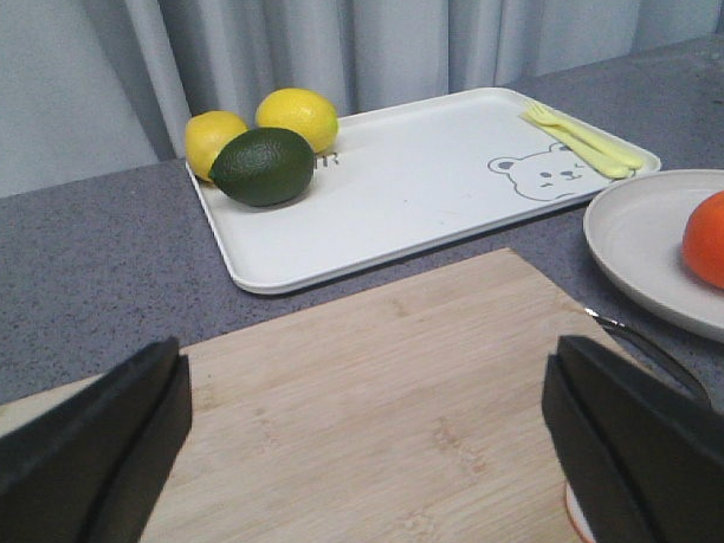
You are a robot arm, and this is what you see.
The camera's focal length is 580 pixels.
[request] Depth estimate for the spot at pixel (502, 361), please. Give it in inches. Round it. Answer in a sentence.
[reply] In camera coordinates, the spot at pixel (502, 361) has a depth of 12 inches.
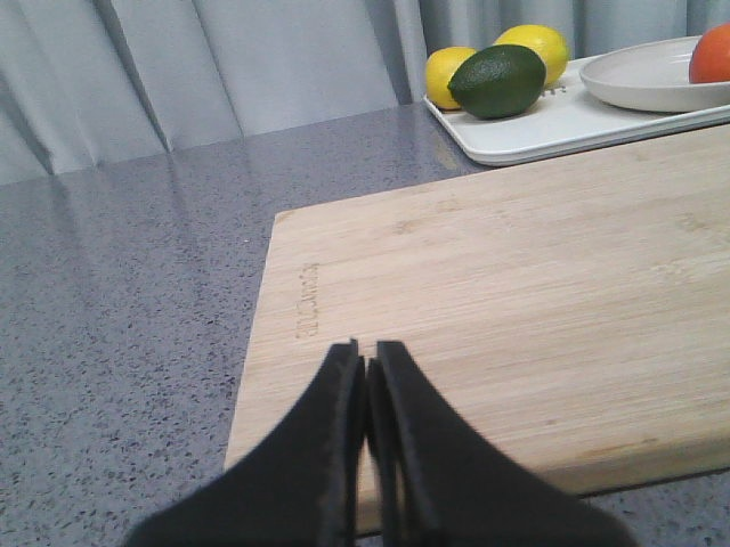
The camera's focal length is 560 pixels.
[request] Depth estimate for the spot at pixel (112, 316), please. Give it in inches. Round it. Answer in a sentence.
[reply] In camera coordinates, the spot at pixel (112, 316) has a depth of 13 inches.
